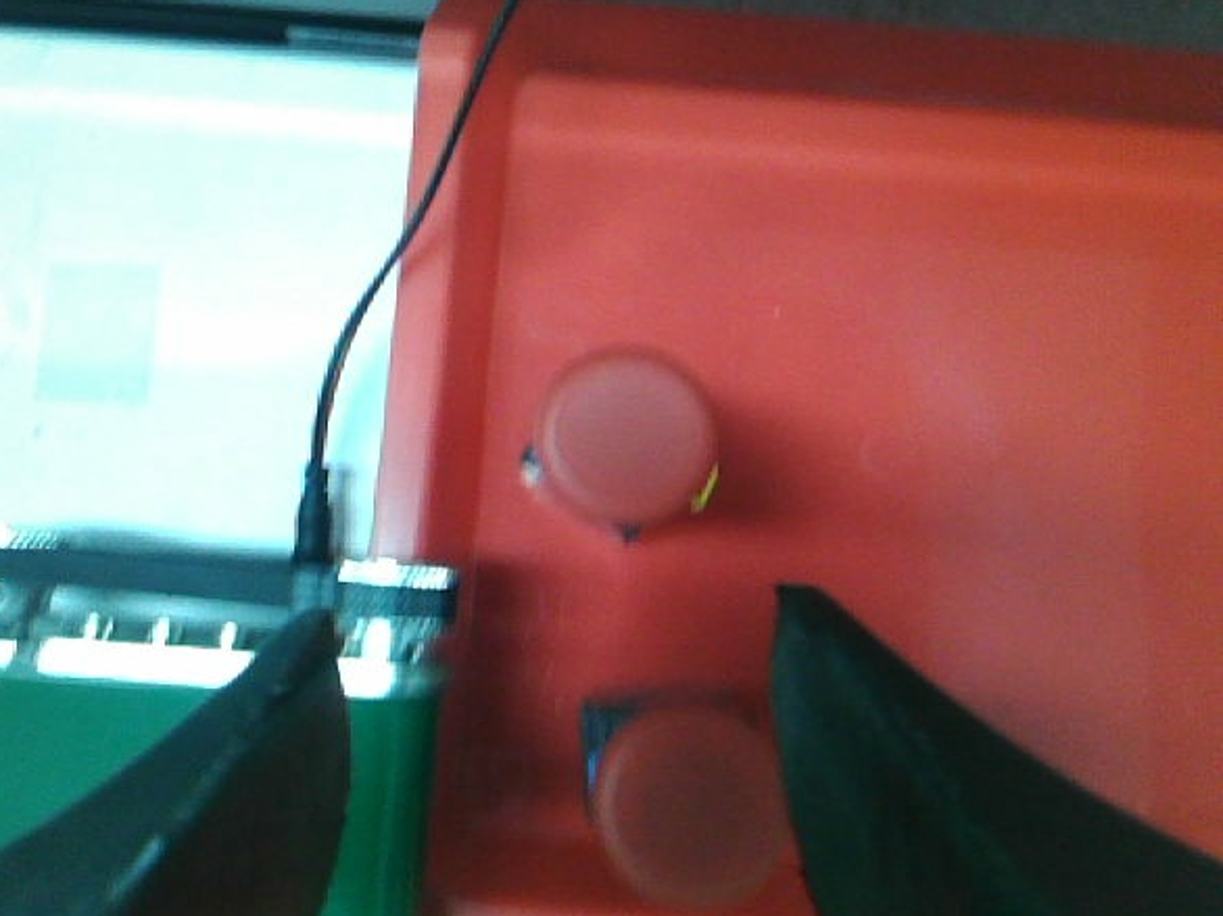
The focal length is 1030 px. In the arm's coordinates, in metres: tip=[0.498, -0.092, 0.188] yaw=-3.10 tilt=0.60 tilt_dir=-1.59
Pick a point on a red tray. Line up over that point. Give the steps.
Red tray: pixel (923, 253)
Where the gripper would land: (546, 662)
Error right in the image ~ 0.110 m
Error up in the image ~ 0.113 m
Image right, in the arm's axes = (cos(yaw), sin(yaw)) = (cos(-3.10), sin(-3.10)) = (-0.999, -0.042)
Image up, in the arm's axes = (-sin(yaw), cos(yaw)) = (0.042, -0.999)
Move = error right * image right + error up * image up = 0.110 * (-0.999, -0.042) + 0.113 * (0.042, -0.999) = (-0.105, -0.118) m
New position = tip + move = (0.498, -0.092) + (-0.105, -0.118) = (0.393, -0.210) m
Distance to move = sqrt((-0.105)**2 + (-0.118)**2) = 0.158 m
Lined up before moving (within 0.02 m)? 0.158 >= 0.02, so no
